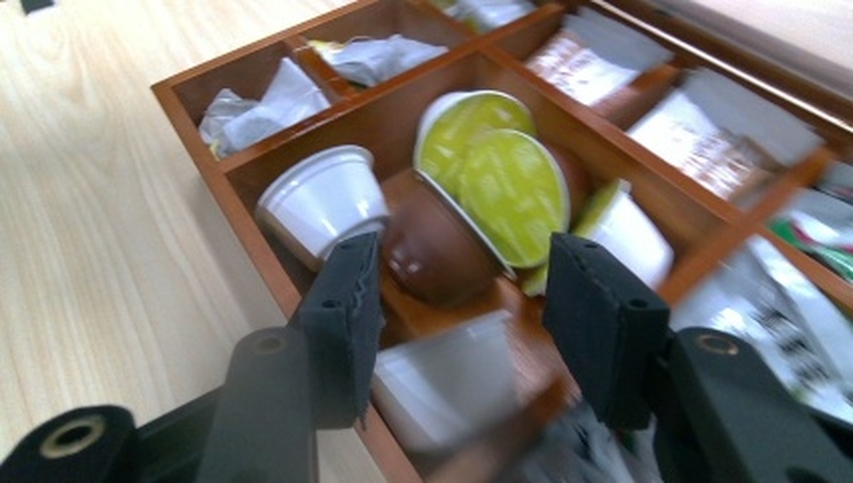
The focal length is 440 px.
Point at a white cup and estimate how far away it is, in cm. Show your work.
Location: (320, 206)
Endpoints: (278, 235), (373, 175)
Apparent size = sqrt((373 - 278)^2 + (235 - 175)^2) = 112 px
Actual size: about 4.2 cm
Depth = focal length * actual size / apparent size = 440 * 4.2 / 112 = 16.5 cm
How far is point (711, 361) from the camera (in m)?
0.061
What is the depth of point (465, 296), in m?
0.164
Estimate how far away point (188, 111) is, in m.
0.194
